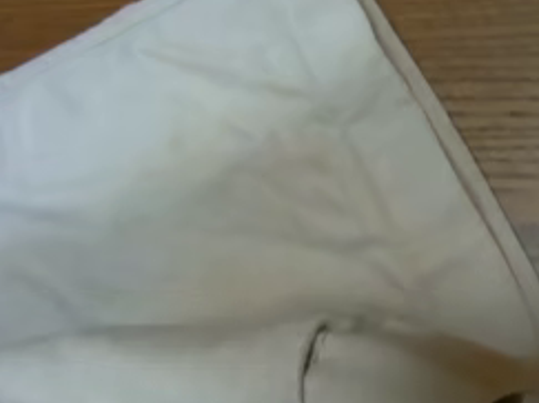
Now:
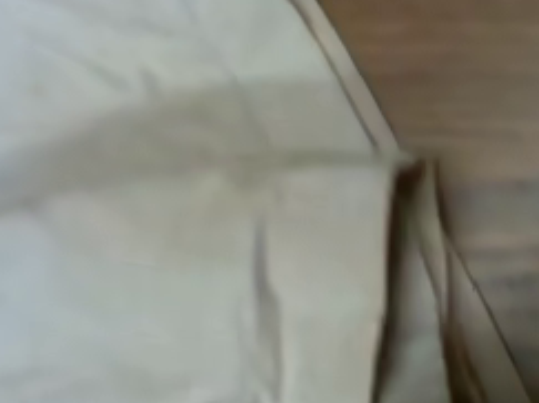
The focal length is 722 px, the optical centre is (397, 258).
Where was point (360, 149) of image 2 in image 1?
[451, 190]
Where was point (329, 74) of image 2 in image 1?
[430, 133]
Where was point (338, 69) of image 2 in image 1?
[437, 130]
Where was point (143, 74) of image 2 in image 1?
[267, 128]
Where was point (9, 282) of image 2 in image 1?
[147, 301]
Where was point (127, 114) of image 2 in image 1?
[252, 161]
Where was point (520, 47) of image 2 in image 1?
out of view
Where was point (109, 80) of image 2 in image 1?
[238, 134]
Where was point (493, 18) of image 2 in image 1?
out of view
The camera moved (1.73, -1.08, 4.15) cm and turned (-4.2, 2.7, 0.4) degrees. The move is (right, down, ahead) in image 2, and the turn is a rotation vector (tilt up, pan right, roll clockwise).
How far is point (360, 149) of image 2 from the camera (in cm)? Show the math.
Same point in image 1: (451, 190)
Lens distortion: small
Without the rotation = (451, 190) rotated by (4.2, -2.7, -0.4) degrees = (417, 136)
Parallax in x = 417 - 360 = 57 px
Pixels from centre = 417 - 397 = 20 px
Depth = (focal length * move right - pixels from centre * move ahead) / parallax = (722 * 1.73 - 20 * 4.15) / 57 = (1249.06 - 83) / 57 = 1166.06 / 57 = 20.5 cm
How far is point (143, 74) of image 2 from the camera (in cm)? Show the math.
Same point in image 1: (267, 128)
Lens distortion: small
Without the rotation = (267, 128) rotated by (4.2, -2.7, -0.4) degrees = (228, 72)
Parallax in x = 228 - 143 = 85 px
Pixels from centre = 228 - 397 = -169 px
Depth = (focal length * move right - pixels from centre * move ahead) / parallax = (722 * 1.73 - (-169) * 4.15) / 85 = (1249.06 - (-701.35)) / 85 = 1950.41 / 85 = 22.9 cm
